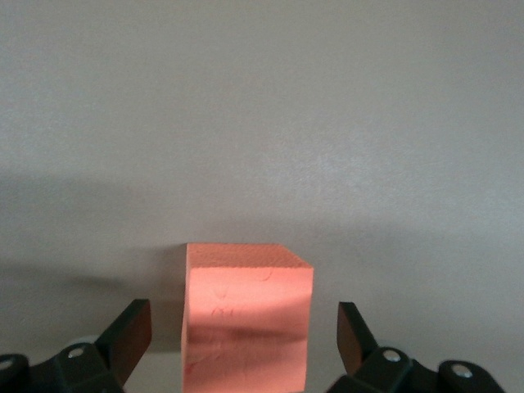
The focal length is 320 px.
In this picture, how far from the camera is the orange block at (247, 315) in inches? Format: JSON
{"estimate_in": 5.6}

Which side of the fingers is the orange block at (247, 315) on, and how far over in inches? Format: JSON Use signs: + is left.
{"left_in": -0.1}

